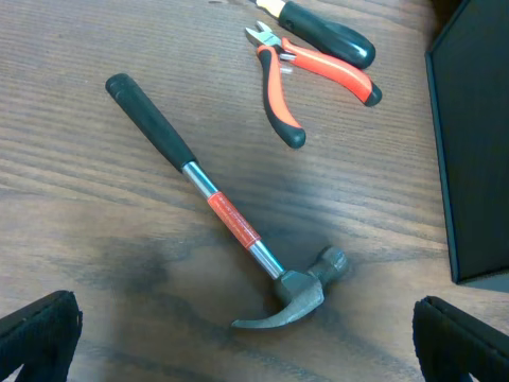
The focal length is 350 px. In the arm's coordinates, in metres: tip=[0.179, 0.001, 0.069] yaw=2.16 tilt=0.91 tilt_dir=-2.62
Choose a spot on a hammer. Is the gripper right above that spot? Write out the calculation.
Hammer: at (299, 285)
Going straight down, the gripper lands at: (231, 332)
Gap right in the picture: about 0.031 m
Gap up in the picture: about 0.021 m
Picture right, in the arm's axes = (cos(yaw), sin(yaw)) = (cos(2.16), sin(2.16)) = (-0.556, 0.831)
Picture up, in the arm's axes = (-sin(yaw), cos(yaw)) = (-0.831, -0.556)
Move = gap right * picture right + gap up * picture up = 0.031 * (-0.556, 0.831) + 0.021 * (-0.831, -0.556) = (-0.035, 0.014) m
Goal = tip + move = (0.179, 0.001) + (-0.035, 0.014) = (0.144, 0.015) m
Length of the move = sqrt((-0.035)^2 + 0.014^2) = 0.038 m
Lined up (within 0.02 m)? 0.038 >= 0.02, so no
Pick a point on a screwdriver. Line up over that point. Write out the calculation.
Screwdriver: at (338, 41)
Going straight down, the gripper lands at: (231, 332)
Gap right in the picture: about 0.068 m
Gap up in the picture: about 0.190 m
Picture right, in the arm's axes = (cos(yaw), sin(yaw)) = (cos(2.16), sin(2.16)) = (-0.556, 0.831)
Picture up, in the arm's axes = (-sin(yaw), cos(yaw)) = (-0.831, -0.556)
Move = gap right * picture right + gap up * picture up = 0.068 * (-0.556, 0.831) + 0.190 * (-0.831, -0.556) = (-0.196, -0.049) m
Goal = tip + move = (0.179, 0.001) + (-0.196, -0.049) = (-0.017, -0.048) m
Length of the move = sqrt((-0.196)^2 + (-0.049)^2) = 0.202 m
Already lined up (within 0.02 m)? 0.202 >= 0.02, so no
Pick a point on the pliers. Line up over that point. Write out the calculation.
Pliers: at (315, 62)
Going straight down, the gripper lands at: (231, 332)
Gap right in the picture: about 0.052 m
Gap up in the picture: about 0.175 m
Picture right, in the arm's axes = (cos(yaw), sin(yaw)) = (cos(2.16), sin(2.16)) = (-0.556, 0.831)
Picture up, in the arm's axes = (-sin(yaw), cos(yaw)) = (-0.831, -0.556)
Move = gap right * picture right + gap up * picture up = 0.052 * (-0.556, 0.831) + 0.175 * (-0.831, -0.556) = (-0.174, -0.054) m
Goal = tip + move = (0.179, 0.001) + (-0.174, -0.054) = (0.005, -0.053) m
Length of the move = sqrt((-0.174)^2 + (-0.054)^2) = 0.182 m
Already lined up (within 0.02 m)? 0.182 >= 0.02, so no
